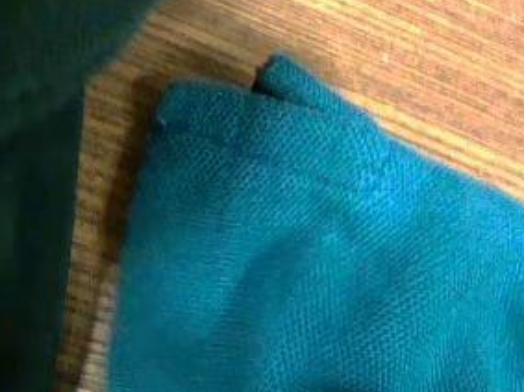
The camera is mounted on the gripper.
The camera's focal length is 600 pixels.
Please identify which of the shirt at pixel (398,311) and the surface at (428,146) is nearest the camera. The shirt at pixel (398,311) is nearer the lens.
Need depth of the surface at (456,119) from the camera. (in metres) It's 0.130 metres away.
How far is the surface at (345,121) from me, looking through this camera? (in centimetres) 10.9 centimetres or so.
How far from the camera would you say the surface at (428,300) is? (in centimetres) It's 10.6 centimetres away.
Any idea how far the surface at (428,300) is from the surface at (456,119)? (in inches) My estimate is 1.8 inches.
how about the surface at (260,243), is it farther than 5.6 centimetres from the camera Yep.
